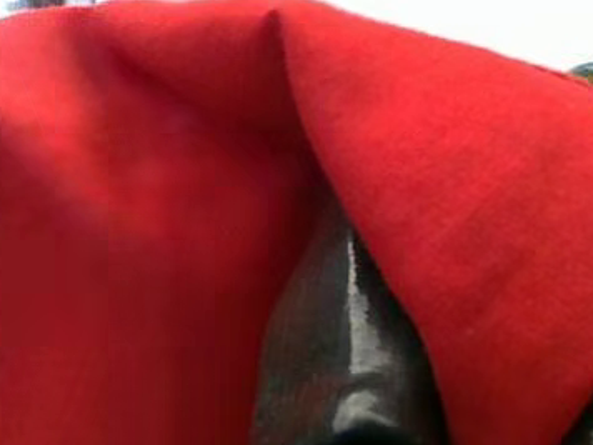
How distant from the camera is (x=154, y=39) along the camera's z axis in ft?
0.26

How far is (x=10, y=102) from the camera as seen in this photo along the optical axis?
0.08 meters

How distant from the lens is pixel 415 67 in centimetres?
6.2

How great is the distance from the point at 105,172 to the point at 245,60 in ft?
0.08

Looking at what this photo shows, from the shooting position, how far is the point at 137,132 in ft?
0.28

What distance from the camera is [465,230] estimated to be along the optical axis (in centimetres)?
5.5

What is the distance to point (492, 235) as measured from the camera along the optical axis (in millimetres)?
54

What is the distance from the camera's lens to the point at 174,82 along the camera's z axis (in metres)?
0.08

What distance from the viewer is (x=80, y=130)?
8.5 cm

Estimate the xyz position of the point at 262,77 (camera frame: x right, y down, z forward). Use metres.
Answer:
(-0.004, -0.016, 0.076)

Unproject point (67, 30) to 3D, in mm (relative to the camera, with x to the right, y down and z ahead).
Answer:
(-28, -24, 83)

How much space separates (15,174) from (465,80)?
55 mm

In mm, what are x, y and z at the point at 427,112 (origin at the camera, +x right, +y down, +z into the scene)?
(12, -10, 59)

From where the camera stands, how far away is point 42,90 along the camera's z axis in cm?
8.3
